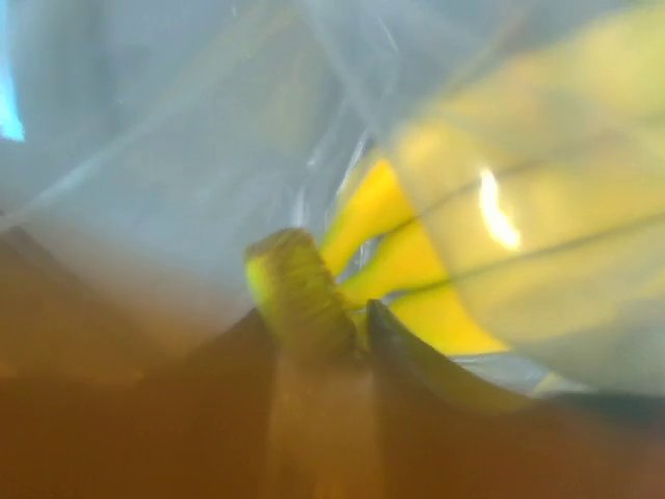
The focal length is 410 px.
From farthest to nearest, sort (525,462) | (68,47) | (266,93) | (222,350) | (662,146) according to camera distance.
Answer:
(68,47) → (266,93) → (662,146) → (222,350) → (525,462)

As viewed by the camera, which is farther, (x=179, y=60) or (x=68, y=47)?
(x=68, y=47)

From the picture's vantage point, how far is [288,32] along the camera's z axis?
7.88 inches

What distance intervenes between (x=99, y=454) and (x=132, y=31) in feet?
0.845

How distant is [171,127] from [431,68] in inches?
5.91

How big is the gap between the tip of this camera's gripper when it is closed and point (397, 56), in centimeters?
12.3

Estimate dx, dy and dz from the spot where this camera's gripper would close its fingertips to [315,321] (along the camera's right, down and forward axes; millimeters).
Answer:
(-1, -2, -43)

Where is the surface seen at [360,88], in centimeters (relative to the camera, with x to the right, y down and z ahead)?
(1.3, -8.0, 19.8)

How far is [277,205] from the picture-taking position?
9.14 inches

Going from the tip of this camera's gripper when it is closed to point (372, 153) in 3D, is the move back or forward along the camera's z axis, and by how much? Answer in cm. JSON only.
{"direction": "forward", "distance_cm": 5.5}

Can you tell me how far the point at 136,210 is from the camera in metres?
0.267

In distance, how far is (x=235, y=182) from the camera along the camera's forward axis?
0.776 ft

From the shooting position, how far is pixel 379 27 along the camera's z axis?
186mm

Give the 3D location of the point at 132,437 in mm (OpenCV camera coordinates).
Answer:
(-20, 18, 40)

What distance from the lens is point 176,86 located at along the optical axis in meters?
0.230

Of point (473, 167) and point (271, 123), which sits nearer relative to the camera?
point (473, 167)

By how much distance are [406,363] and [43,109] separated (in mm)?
298

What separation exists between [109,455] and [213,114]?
219 millimetres

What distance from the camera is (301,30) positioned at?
0.198m

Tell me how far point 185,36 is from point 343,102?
0.096 metres

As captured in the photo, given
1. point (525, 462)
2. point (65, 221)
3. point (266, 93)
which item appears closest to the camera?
point (525, 462)

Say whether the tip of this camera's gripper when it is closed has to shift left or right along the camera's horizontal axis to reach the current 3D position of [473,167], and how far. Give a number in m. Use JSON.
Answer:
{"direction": "right", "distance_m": 0.071}

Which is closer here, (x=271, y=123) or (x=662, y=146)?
(x=662, y=146)

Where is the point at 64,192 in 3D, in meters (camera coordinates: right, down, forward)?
(-0.189, -0.042, 0.284)

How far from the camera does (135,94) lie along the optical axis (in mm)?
240

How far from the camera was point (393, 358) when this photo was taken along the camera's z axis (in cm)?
9.2

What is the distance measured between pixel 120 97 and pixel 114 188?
0.059 meters
